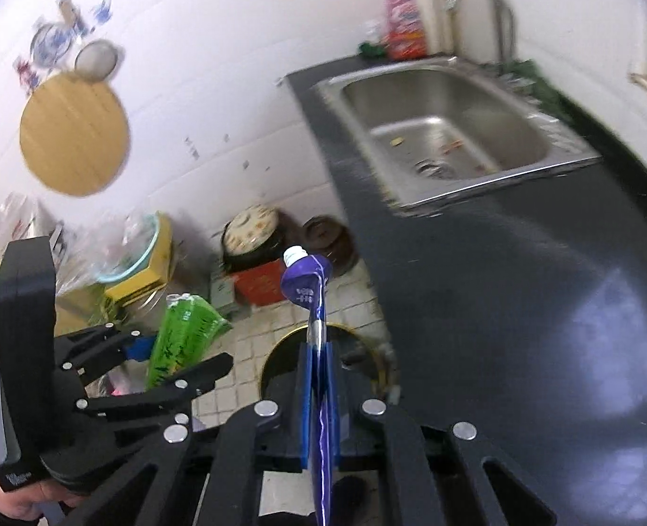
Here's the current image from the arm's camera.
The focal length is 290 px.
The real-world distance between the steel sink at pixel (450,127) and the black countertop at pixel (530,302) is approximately 57.5 cm.
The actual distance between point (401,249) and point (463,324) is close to 10.1 cm.
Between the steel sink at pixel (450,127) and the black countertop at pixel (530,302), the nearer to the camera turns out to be the black countertop.
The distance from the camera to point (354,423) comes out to 7.2 cm.
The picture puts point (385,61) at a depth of 62.0 cm.
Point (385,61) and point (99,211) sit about 112.9 cm from each other.
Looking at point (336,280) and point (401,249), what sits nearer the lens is point (401,249).
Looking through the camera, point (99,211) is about 88.9 cm away.
